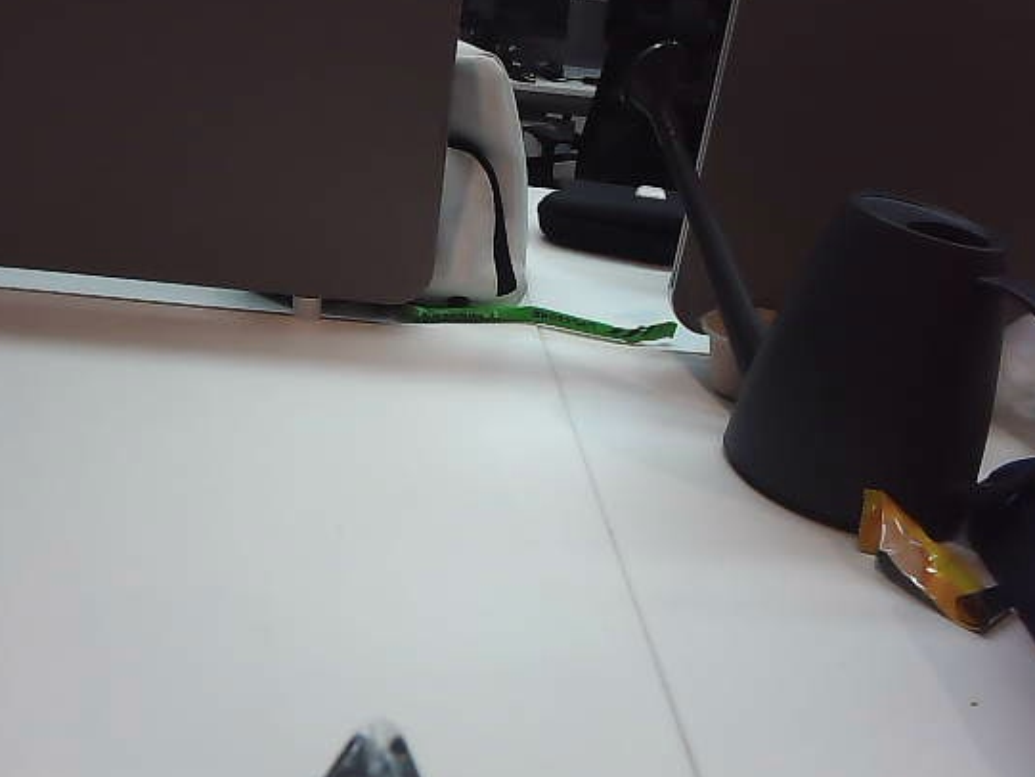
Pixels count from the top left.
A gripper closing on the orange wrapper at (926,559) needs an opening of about three centimetres.
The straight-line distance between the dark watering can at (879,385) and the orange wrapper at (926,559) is ten centimetres.
